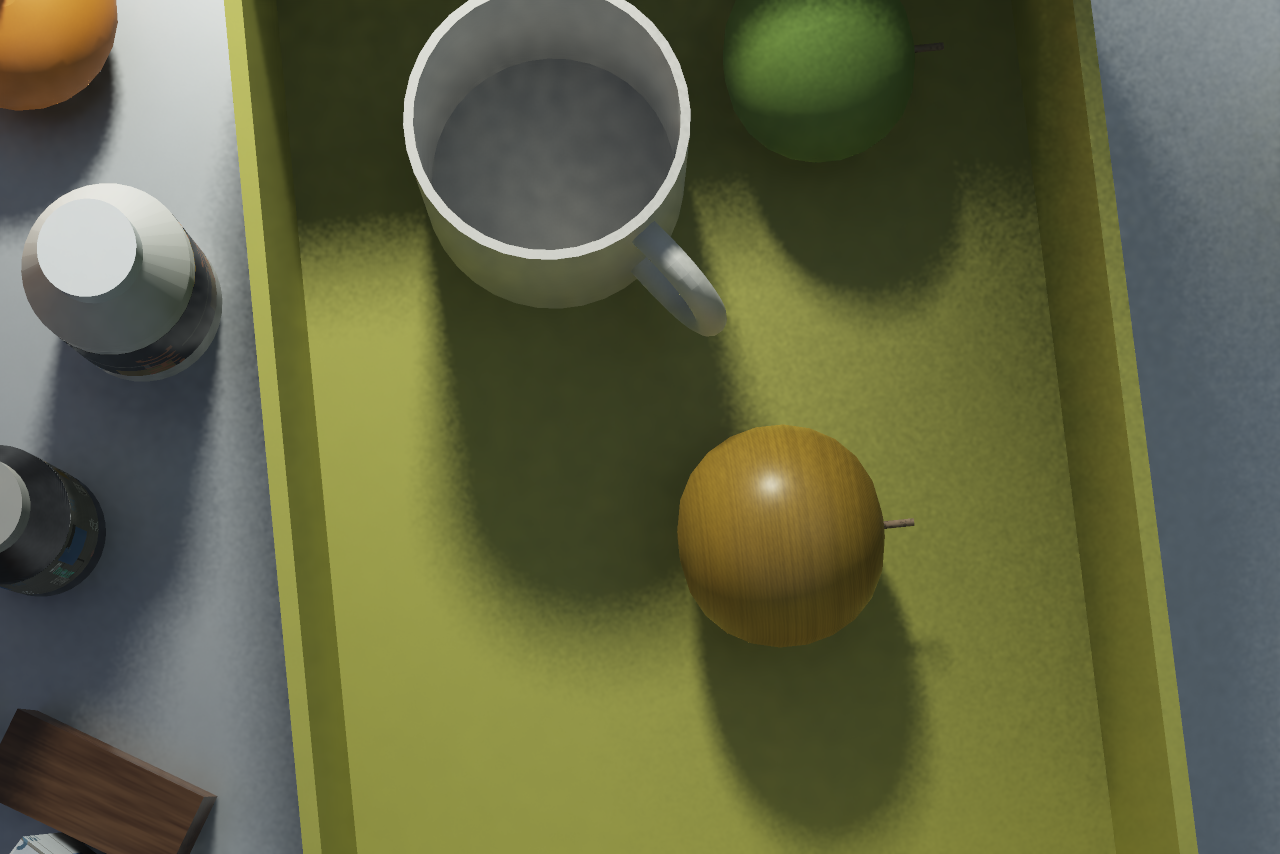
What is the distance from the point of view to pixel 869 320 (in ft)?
3.346

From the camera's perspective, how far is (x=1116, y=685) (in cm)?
96.5

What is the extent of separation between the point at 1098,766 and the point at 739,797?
4.71 inches

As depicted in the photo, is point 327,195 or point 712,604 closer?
point 712,604

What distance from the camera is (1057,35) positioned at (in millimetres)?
947

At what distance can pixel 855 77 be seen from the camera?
0.965m

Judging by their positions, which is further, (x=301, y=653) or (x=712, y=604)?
(x=712, y=604)

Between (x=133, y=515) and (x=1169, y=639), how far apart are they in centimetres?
35.0

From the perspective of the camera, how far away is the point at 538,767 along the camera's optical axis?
3.288 feet

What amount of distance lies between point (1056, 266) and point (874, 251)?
0.064m

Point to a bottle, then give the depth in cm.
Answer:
(121, 282), 91.1 cm

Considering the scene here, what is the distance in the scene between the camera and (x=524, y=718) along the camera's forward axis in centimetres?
100.4

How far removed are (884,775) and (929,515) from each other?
0.288 ft

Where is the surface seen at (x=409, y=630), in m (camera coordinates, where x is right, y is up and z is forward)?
(-0.077, -0.068, 1.007)

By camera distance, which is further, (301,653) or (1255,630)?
(1255,630)

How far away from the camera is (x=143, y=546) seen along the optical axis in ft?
3.323

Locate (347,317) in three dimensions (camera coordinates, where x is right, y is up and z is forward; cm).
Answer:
(-9.8, 3.7, 101.9)

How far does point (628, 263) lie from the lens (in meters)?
0.977
